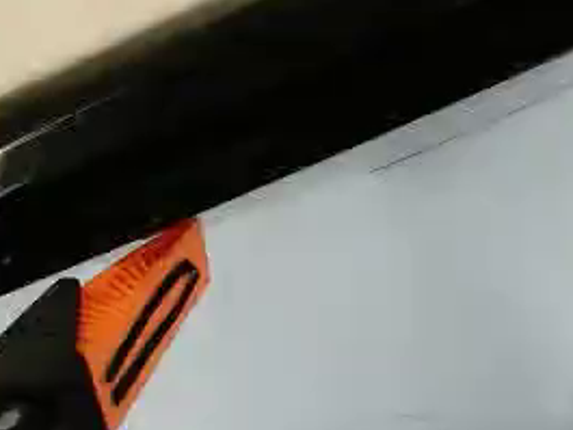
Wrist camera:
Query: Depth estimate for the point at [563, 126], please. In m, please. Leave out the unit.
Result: 0.795
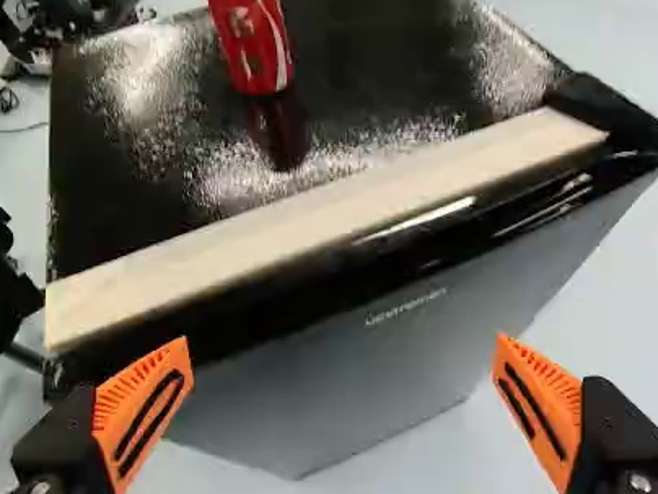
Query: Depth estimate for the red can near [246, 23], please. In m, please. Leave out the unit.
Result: 0.322
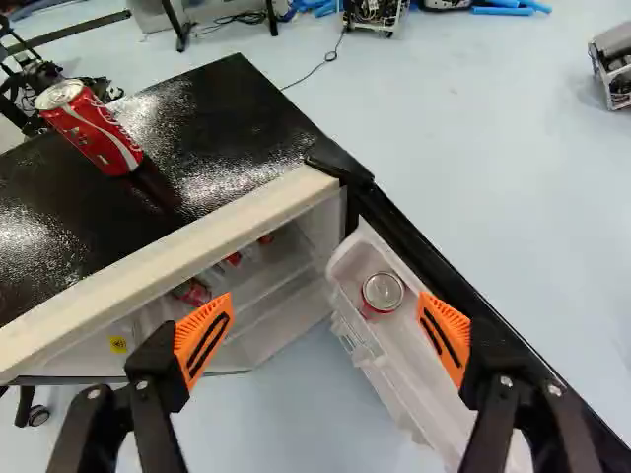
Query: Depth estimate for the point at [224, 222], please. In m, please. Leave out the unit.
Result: 0.274
